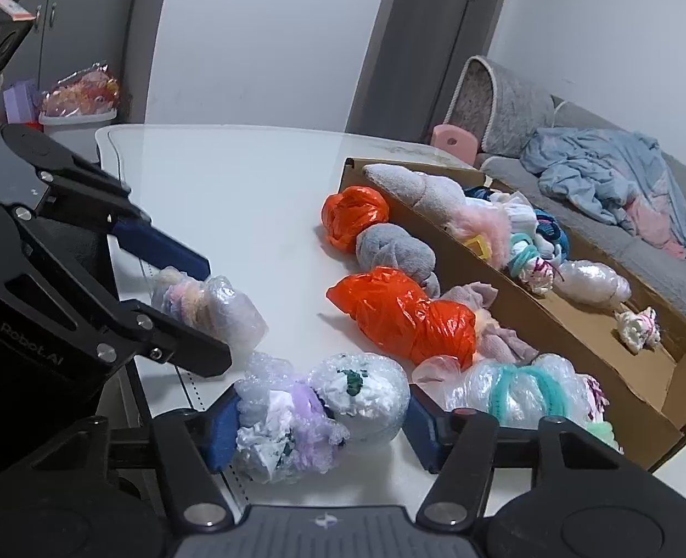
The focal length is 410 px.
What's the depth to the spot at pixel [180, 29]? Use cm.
It's 106 centimeters away.
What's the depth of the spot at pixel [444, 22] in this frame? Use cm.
Roughly 196 centimeters from the viewpoint.
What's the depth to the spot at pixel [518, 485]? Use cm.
Roughly 15 centimeters from the viewpoint.
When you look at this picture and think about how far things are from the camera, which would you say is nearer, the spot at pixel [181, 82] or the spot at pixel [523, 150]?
Pretty sure it's the spot at pixel [181, 82].
